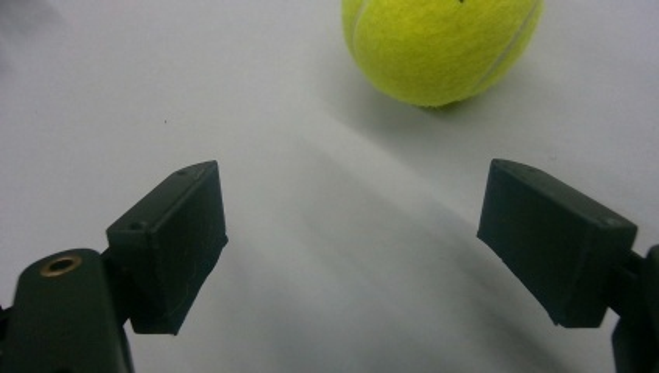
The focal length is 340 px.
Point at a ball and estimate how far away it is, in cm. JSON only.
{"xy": [440, 47], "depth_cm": 9.5}
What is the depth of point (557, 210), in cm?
7.1
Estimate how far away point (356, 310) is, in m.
0.118
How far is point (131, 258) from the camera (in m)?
0.065
